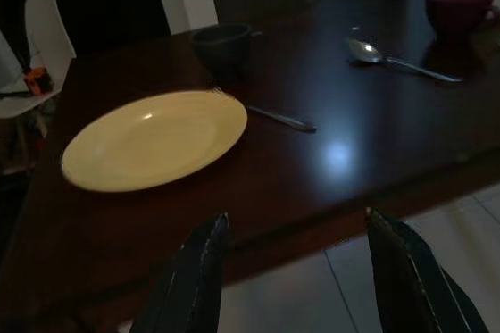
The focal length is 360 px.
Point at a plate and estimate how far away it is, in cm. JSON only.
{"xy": [154, 140], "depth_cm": 43.0}
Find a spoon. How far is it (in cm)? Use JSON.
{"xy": [363, 51], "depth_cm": 52.3}
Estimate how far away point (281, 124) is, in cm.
41.4
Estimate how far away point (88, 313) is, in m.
0.275
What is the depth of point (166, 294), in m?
0.074
